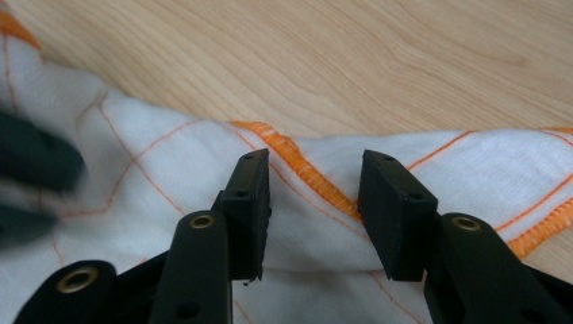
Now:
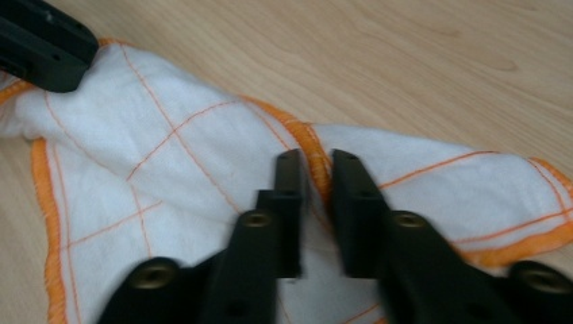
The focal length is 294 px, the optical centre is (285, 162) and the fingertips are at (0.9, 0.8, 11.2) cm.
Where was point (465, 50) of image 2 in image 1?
[539, 84]
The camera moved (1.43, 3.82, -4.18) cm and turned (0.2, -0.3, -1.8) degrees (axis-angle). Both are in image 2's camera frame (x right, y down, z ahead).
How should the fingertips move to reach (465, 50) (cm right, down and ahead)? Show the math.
Same point in image 1: (539, 84)
Lens distortion: small
With the camera's turn undone = (539, 84) rotated by (-0.2, 0.3, 1.8) degrees = (544, 93)
Disparity in x = 544 - 465 = 79 px
Pixels from centre = 544 - 285 = 259 px
Depth = (focal length * move right - pixels from centre * move ahead) / disparity = (294 * 1.43 - 259 * (-4.18)) / 79 = (420.42 - (-1082.62)) / 79 = 1503.04 / 79 = 19.0 cm
Right of the camera ~ 11.8 cm
Down from the camera ~ -7.3 cm
Offset = (right, down, depth) - fingertips = (11.8, -7.3, 19.0) - (0.9, 0.8, 11.2) = (10.9, -8.1, 7.8) cm
Would the fingertips close on that exact spot? no
